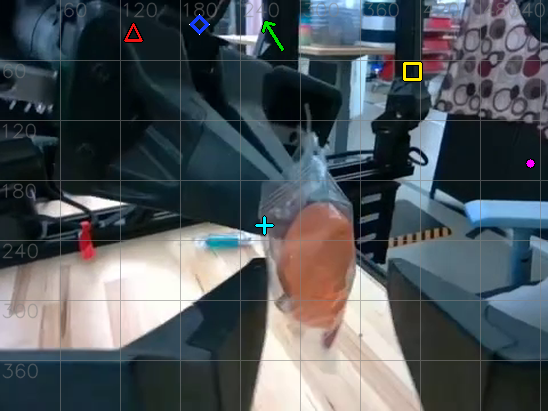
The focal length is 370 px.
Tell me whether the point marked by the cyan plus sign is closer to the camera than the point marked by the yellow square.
yep

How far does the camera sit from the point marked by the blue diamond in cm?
15.3 cm

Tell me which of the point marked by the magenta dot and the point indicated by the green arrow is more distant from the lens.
the point marked by the magenta dot

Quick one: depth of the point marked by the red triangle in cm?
10.8 cm

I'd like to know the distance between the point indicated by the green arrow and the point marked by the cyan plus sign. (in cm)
45.5 cm

